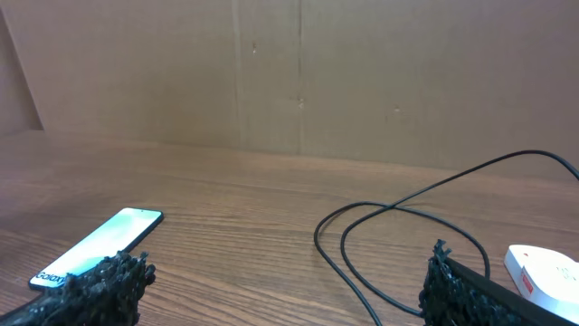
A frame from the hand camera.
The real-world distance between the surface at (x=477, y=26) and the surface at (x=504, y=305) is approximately 22.2 inches.
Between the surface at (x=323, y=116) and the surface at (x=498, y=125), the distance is 12.8 inches.
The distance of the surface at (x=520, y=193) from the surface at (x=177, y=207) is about 22.6 inches.
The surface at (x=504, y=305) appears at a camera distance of 2.5 inches.
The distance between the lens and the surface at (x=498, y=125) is 20.9 inches.
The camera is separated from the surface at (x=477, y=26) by 19.1 inches.
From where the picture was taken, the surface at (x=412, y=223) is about 16.8 inches away.
